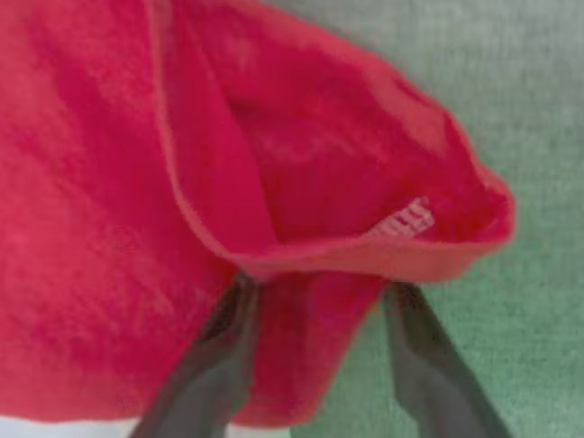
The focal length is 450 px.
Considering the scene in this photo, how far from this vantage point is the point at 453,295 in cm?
10.6

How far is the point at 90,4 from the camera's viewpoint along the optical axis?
4.28 inches

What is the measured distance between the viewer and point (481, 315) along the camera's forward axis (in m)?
0.108

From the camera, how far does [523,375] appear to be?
0.110 meters

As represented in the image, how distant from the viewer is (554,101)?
9.5cm

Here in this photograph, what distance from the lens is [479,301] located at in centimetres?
10.7

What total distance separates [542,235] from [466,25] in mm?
51

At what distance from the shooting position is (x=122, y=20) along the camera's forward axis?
107 millimetres

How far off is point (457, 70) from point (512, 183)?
0.029 m

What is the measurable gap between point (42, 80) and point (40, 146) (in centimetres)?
1.6

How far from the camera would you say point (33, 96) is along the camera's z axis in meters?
0.116

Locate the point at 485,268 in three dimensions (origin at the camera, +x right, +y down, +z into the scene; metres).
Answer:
(0.046, 0.012, 0.103)

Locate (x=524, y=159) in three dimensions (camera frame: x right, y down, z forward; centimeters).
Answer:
(5.3, -1.4, 9.9)

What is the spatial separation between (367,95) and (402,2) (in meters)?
0.020

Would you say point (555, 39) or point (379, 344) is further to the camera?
point (379, 344)

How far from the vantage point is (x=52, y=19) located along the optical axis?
0.112 meters

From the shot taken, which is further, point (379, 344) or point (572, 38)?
point (379, 344)

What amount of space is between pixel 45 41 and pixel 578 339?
0.152 metres

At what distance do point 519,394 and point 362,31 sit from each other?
0.099m

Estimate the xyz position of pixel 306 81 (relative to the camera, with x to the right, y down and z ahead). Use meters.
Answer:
(0.004, -0.032, 0.105)
